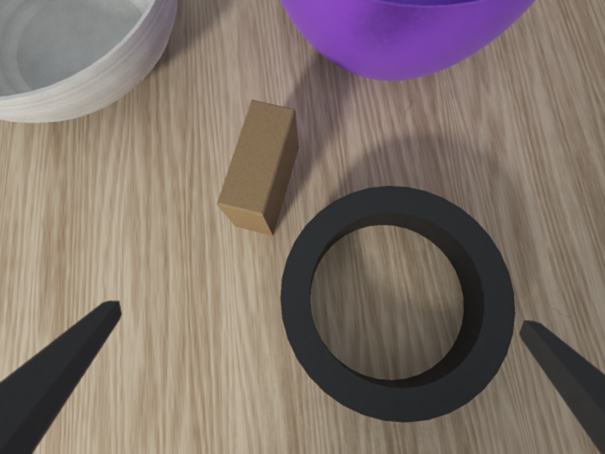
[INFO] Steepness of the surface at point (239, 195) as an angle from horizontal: 0°
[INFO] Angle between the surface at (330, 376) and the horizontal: 0°
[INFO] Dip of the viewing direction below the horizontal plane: 76°
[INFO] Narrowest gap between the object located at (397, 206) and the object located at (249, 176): 1.5 cm
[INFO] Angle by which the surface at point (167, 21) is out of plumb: 14°
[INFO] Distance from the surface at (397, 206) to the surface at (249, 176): 7.0 cm
